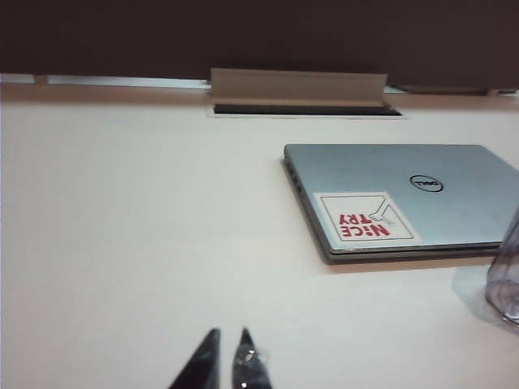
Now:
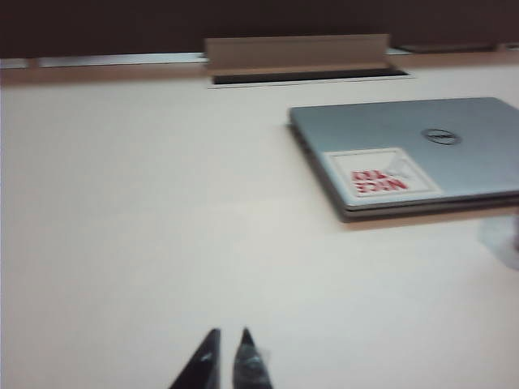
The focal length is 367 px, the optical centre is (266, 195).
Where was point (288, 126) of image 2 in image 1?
[283, 162]
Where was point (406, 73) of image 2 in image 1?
[400, 113]
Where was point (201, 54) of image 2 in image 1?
[205, 81]
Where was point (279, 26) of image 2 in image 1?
[281, 60]
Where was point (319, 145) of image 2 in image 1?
[309, 185]
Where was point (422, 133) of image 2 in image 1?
[409, 178]
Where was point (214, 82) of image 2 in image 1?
[215, 111]
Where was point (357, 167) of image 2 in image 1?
[344, 210]
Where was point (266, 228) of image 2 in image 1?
[253, 265]
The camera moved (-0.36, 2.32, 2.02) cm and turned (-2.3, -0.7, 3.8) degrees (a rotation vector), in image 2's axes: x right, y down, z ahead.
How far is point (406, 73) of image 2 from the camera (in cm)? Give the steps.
In image 1: (400, 113)
Lens distortion: small
Corrected for the turn = (400, 113) rotated by (2.3, 0.7, -3.8) degrees = (400, 88)
Disparity in y = 88 − 73 = 15 px
Pixels from centre = 88 − 195 = -107 px
Depth = (focal length × move down − pixels from centre × move ahead) ÷ disparity = (367 × 2.32 − (-107) × 2.02) ÷ 15 = (851.44 − (-216.14)) ÷ 15 = 1067.58 ÷ 15 = 71.2 cm
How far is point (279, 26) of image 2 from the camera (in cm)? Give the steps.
In image 1: (281, 60)
Lens distortion: small
Corrected for the turn = (281, 60) rotated by (2.3, 0.7, -3.8) degrees = (276, 42)
Disparity in y = 42 − 26 = 16 px
Pixels from centre = 42 − 195 = -153 px
Depth = (focal length × move down − pixels from centre × move ahead) ÷ disparity = (367 × 2.32 − (-153) × 2.02) ÷ 16 = (851.44 − (-309.06)) ÷ 16 = 1160.5 ÷ 16 = 72.5 cm
